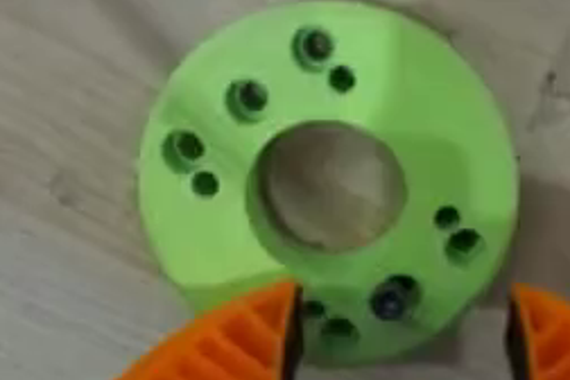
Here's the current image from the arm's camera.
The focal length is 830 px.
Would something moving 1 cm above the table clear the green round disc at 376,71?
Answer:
No
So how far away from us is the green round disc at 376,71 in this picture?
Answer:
18.3 cm
